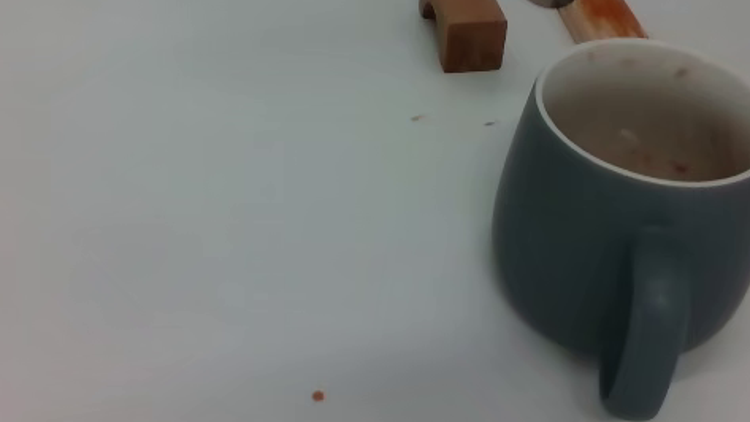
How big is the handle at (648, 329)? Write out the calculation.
Actual span ≈ 5.6 cm
Edges: (624, 417), (673, 241)
Span in pixels = sqrt((673 - 624)^2 + (417 - 241)^2) = 183 px
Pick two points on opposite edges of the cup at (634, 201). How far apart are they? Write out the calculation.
Actual span ≈ 11.5 cm
Edges: (584, 355), (685, 51)
Span in pixels = sqrt((685 - 584)^2 + (355 - 51)^2) = 320 px
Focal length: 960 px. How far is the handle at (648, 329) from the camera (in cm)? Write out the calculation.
Depth = focal length * actual span / span in pixels = 960 * 5.6 / 183 = 29.4 cm
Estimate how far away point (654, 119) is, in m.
0.36
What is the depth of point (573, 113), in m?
0.36
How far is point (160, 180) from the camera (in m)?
0.41
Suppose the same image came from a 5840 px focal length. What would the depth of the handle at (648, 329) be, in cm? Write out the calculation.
Depth = focal length * actual span / span in pixels = 5840 * 5.6 / 183 = 178.7 cm
